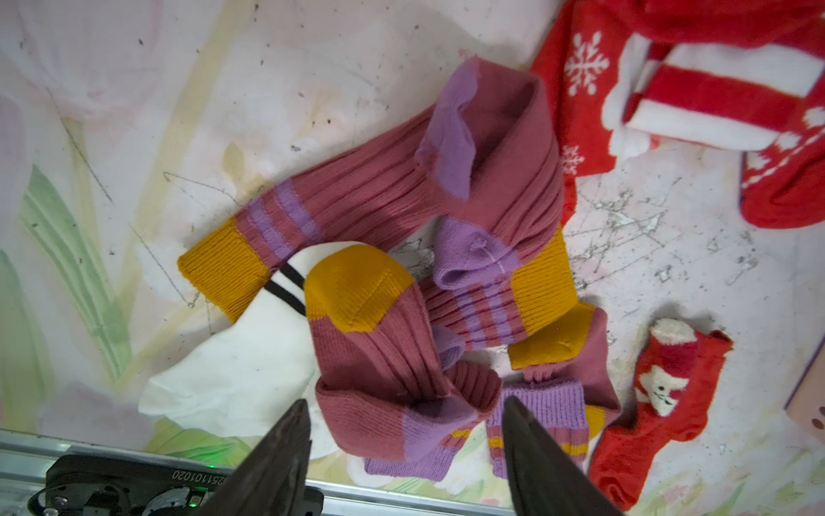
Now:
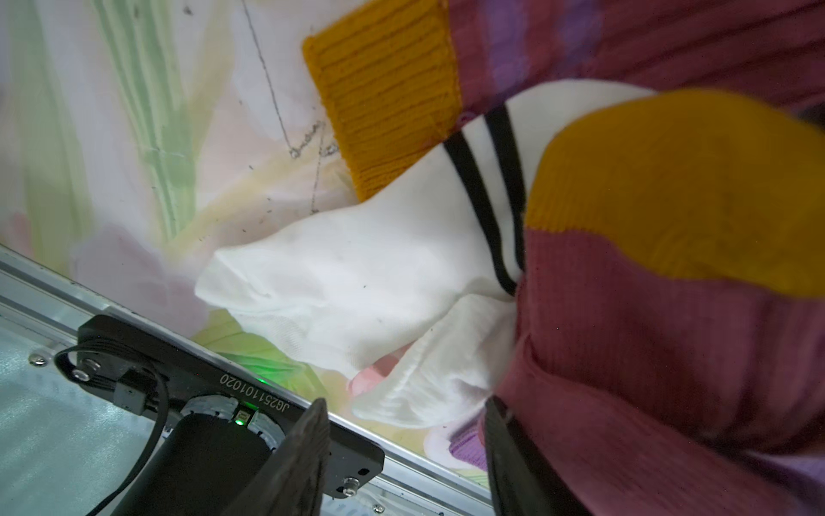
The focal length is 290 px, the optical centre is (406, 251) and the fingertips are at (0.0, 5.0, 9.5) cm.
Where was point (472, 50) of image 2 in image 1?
[261, 246]
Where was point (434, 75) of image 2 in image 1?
[248, 259]
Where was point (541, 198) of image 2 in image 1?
[309, 304]
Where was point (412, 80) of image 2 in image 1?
[238, 264]
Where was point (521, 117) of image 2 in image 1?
[298, 265]
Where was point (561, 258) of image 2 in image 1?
[324, 331]
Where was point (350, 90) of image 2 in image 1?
[207, 276]
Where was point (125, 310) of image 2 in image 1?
[85, 445]
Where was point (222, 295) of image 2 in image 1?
[158, 406]
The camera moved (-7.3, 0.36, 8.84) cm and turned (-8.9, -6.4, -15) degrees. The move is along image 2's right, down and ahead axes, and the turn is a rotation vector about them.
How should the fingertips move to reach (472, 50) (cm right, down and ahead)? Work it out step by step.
In image 1: (261, 246)
Lens distortion: small
Corrected for the turn = (261, 246) rotated by (8.9, 6.4, 15) degrees = (308, 170)
Disparity in x = 308 - 472 = -164 px
Pixels from centre = 308 - 406 = -98 px
Depth = (focal length * move right - pixels from centre * move ahead) / disparity = (290 * (-7.3) - (-98) * 8.84) / (-164) = (-2117 - (-866.32)) / (-164) = -1250.68 / (-164) = 7.6 cm
Right of the camera: about 1.7 cm
Down from the camera: about -5.0 cm
From the fingertips = (right, down, depth) - fingertips = (1.7, -5.0, 7.6) - (0.0, 5.0, 9.5) = (1.7, -10.0, -1.9) cm
Between the fingers? no
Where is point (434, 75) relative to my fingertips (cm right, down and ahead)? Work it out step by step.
In image 1: (248, 259)
Lens distortion: small
Corrected for the turn = (248, 259) rotated by (8.9, 6.4, 15) degrees = (294, 179)
Disparity in x = 294 - 434 = -140 px
Pixels from centre = 294 - 406 = -112 px
Depth = (focal length * move right - pixels from centre * move ahead) / disparity = (290 * (-7.3) - (-112) * 8.84) / (-140) = (-2117 - (-990.08)) / (-140) = -1126.92 / (-140) = 8.0 cm
Right of the camera: about 0.8 cm
Down from the camera: about -4.6 cm
From the fingertips = (right, down, depth) - fingertips = (0.8, -4.6, 8.0) - (0.0, 5.0, 9.5) = (0.8, -9.6, -1.5) cm
Between the fingers? no
